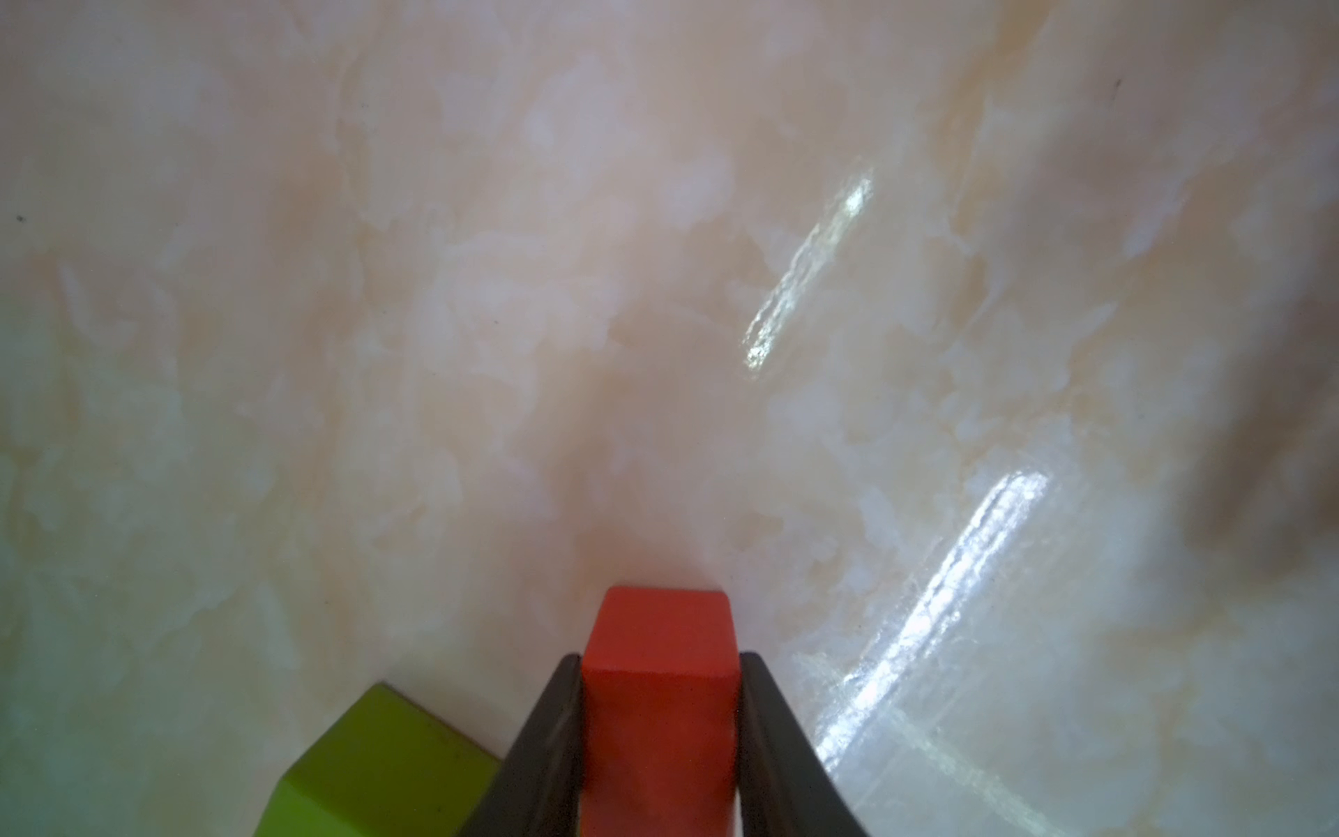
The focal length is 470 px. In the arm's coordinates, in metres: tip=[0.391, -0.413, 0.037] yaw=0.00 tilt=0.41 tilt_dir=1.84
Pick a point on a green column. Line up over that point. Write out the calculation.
Green column: at (375, 769)
Spot straight below the gripper: (662, 675)
Error right in the image ~ -0.064 m
Error up in the image ~ -0.026 m
Image right, in the arm's axes = (cos(yaw), sin(yaw)) = (cos(0.00), sin(0.00)) = (1.000, 0.000)
Image up, in the arm's axes = (-sin(yaw), cos(yaw)) = (0.000, 1.000)
Move = error right * image right + error up * image up = -0.064 * (1.000, 0.000) + (-0.026) * (0.000, 1.000) = (-0.064, -0.026) m
New position = tip + move = (0.391, -0.413) + (-0.064, -0.026) = (0.327, -0.439) m
Length of the move = sqrt((-0.064)**2 + (-0.026)**2) = 0.069 m
Lined up before moving (within 0.02 m)? 0.069 >= 0.02, so no
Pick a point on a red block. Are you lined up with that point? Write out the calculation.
Red block: at (654, 638)
Spot straight below the gripper: (662, 675)
Error right in the image ~ -0.001 m
Error up in the image ~ 0.009 m
Image right, in the arm's axes = (cos(yaw), sin(yaw)) = (cos(0.00), sin(0.00)) = (1.000, 0.000)
Image up, in the arm's axes = (-sin(yaw), cos(yaw)) = (0.000, 1.000)
Move = error right * image right + error up * image up = -0.001 * (1.000, 0.000) + 0.009 * (0.000, 1.000) = (-0.001, 0.009) m
New position = tip + move = (0.391, -0.413) + (-0.001, 0.009) = (0.390, -0.404) m
Length of the move = sqrt((-0.001)**2 + 0.009**2) = 0.009 m
Lined up (within 0.02 m)? 0.009 < 0.02, so yes
